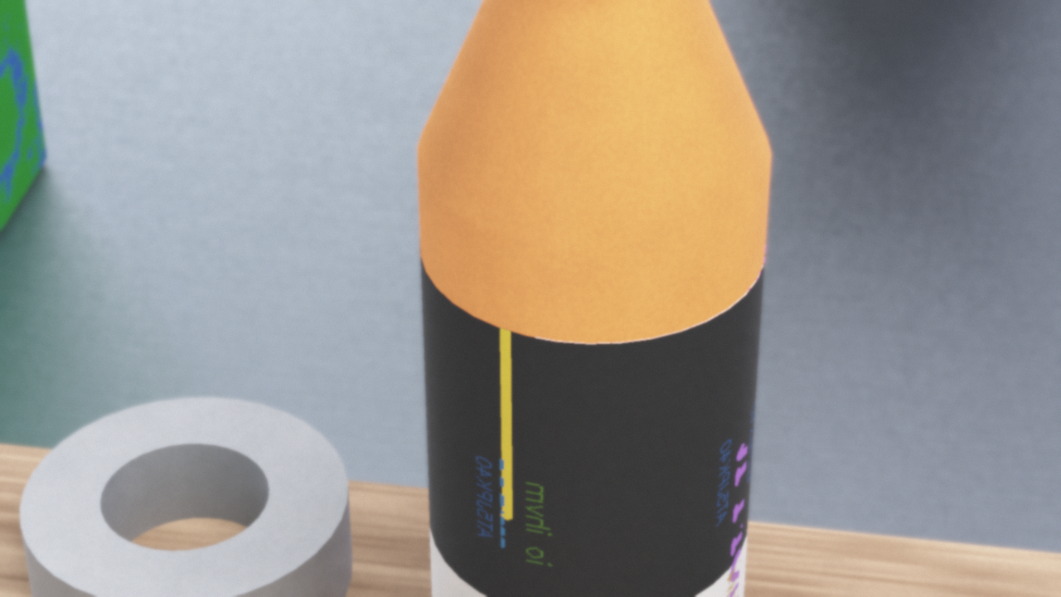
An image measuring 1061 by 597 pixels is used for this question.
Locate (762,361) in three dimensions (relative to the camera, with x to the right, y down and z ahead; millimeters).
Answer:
(188, 51, 1924)

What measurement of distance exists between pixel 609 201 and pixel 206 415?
15.6 cm

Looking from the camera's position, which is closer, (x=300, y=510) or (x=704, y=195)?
(x=704, y=195)

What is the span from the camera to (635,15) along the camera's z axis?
336 millimetres

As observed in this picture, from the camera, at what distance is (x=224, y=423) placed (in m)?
0.470

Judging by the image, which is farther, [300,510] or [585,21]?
[300,510]

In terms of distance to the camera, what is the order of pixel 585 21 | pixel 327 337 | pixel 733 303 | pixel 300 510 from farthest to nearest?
1. pixel 327 337
2. pixel 300 510
3. pixel 733 303
4. pixel 585 21

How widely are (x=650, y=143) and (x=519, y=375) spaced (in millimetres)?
43

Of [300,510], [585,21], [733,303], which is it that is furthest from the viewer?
[300,510]

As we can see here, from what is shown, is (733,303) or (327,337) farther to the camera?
(327,337)

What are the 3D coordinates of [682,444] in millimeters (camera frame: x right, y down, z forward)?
(24, 23, 367)

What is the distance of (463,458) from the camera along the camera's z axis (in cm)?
37.6

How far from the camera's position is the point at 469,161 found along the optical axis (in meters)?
0.348

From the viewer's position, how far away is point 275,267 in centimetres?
203.8

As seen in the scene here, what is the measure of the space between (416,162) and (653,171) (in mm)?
1843

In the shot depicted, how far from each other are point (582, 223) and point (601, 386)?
0.093ft

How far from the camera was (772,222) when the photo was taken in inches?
82.41

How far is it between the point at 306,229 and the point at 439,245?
1.739 metres

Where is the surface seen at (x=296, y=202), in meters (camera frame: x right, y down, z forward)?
(-0.209, -0.086, 2.122)

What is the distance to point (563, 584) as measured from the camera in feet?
1.245

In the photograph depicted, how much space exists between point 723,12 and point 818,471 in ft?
2.434

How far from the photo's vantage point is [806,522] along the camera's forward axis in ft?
5.768

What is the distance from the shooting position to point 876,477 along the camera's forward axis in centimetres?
180.2
